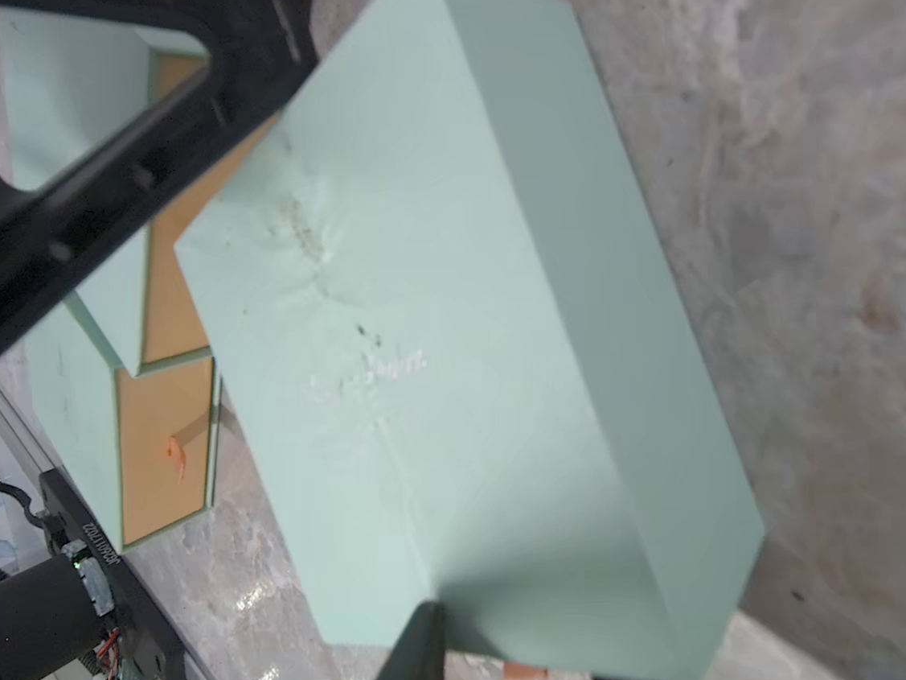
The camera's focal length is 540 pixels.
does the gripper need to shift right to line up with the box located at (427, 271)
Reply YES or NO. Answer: NO.
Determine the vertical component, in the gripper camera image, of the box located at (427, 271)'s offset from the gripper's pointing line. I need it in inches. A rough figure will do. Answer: Around 2 inches up, I think.
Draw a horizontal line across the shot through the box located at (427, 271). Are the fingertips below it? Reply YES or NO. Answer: YES.
